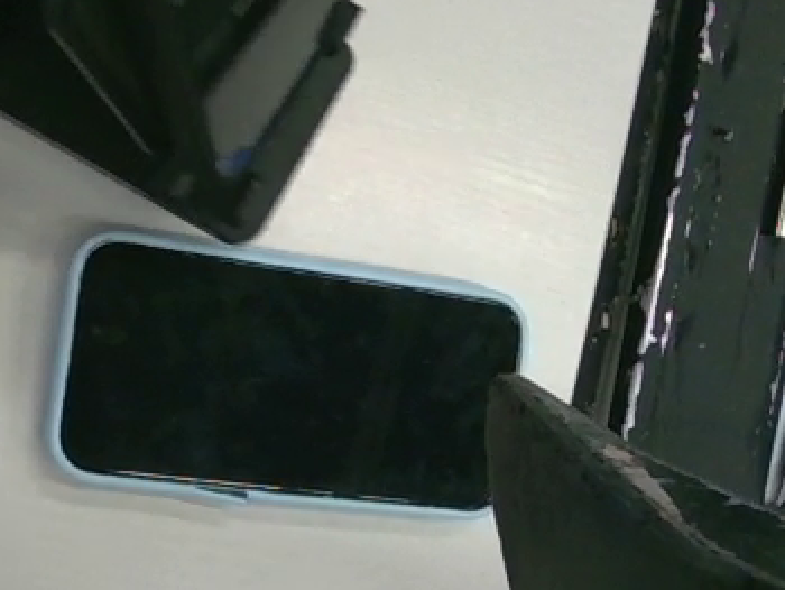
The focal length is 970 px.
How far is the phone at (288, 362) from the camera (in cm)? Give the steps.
Actual size ~ 7.5 cm
Endpoints: (269, 499), (304, 259)
Apparent size = sqrt((304 - 269)**2 + (499 - 259)**2) = 243 px
Distance = focal length * actual size / apparent size = 970 * 7.5 / 243 = 29.9 cm
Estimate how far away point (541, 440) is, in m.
0.119
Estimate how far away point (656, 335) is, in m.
0.347
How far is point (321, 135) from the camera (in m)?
0.319
